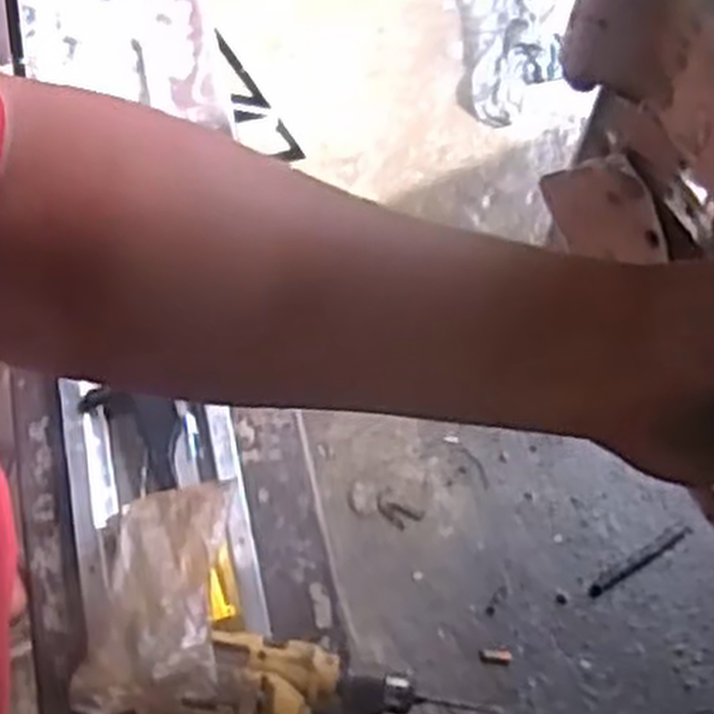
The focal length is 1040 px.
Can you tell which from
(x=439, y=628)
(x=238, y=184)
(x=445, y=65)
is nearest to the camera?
(x=238, y=184)

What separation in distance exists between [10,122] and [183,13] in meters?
0.919

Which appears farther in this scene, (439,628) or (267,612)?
(439,628)

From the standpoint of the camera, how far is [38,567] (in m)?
0.940

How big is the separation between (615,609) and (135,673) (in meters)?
0.812

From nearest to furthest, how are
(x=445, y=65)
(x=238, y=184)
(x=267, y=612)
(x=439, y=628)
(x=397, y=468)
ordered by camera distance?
(x=238, y=184) < (x=267, y=612) < (x=439, y=628) < (x=397, y=468) < (x=445, y=65)

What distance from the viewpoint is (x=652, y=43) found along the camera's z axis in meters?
0.466

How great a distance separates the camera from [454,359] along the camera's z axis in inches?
14.81

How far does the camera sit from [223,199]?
0.358 meters

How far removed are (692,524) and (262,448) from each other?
2.394 feet

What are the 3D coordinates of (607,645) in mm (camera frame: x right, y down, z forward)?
(323, 370, 1388)

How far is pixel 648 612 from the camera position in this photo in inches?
55.51

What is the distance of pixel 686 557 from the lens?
1.452 m

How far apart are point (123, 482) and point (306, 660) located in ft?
0.921

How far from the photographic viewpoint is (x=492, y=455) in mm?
1552

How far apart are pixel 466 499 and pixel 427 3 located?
917 mm

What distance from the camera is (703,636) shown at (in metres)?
1.394

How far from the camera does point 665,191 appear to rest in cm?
53.8

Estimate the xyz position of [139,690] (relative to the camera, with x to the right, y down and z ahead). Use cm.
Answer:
(-16.0, 24.4, 78.7)

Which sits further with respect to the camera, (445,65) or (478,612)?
(445,65)

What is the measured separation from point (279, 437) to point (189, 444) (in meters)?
0.087

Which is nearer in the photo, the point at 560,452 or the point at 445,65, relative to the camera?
the point at 560,452

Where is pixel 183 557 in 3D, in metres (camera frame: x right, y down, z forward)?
(-0.140, 0.161, 0.853)
